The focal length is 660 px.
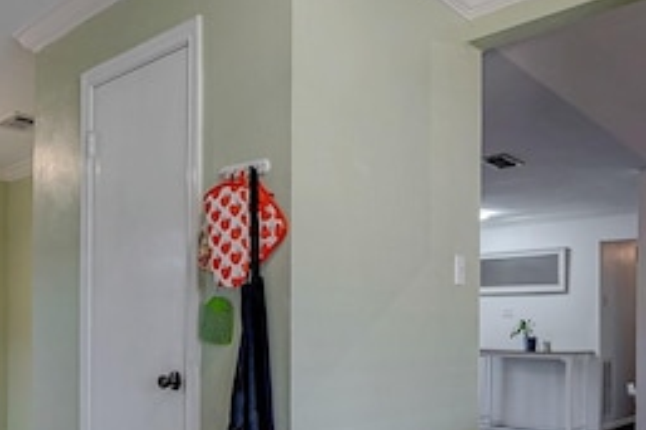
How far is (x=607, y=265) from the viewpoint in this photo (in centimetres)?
746

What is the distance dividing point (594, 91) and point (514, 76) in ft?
2.10

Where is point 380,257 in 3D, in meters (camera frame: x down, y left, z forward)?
(0.16, -0.19, 2.23)

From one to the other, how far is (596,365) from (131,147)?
552 centimetres

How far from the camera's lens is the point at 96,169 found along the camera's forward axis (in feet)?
8.58

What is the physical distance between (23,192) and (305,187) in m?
4.18

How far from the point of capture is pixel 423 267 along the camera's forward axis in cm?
244

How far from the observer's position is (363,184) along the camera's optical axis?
2.18m

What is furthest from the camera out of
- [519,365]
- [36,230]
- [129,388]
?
[519,365]

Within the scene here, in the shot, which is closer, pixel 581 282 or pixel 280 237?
pixel 280 237

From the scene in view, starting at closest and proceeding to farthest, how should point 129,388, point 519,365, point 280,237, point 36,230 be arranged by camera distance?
1. point 280,237
2. point 129,388
3. point 36,230
4. point 519,365

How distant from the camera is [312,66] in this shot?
204 centimetres

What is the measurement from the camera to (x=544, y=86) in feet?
12.2

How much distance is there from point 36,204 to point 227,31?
138 centimetres

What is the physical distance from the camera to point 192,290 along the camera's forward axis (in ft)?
7.01

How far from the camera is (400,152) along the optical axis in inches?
93.5

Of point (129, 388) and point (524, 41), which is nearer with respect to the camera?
point (129, 388)

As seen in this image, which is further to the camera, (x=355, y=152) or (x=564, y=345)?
(x=564, y=345)

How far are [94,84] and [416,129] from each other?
1266 millimetres

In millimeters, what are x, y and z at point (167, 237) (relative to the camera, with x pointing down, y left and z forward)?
(89, 537, 2262)

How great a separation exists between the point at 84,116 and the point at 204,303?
3.55 ft

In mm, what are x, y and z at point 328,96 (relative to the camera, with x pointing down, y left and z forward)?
(-338, -8, 2082)

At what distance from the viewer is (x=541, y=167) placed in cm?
545
